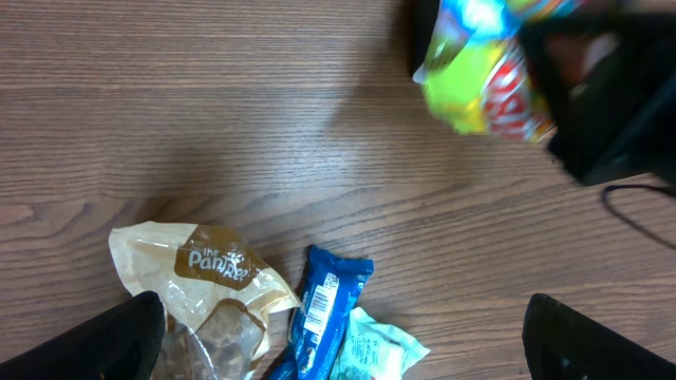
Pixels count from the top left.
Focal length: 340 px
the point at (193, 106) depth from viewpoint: 0.287 metres
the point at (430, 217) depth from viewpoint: 0.334 metres
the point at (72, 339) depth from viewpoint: 0.063 metres
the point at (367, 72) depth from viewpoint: 0.317 metres
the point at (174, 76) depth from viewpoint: 0.283 metres
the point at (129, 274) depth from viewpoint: 0.234 metres
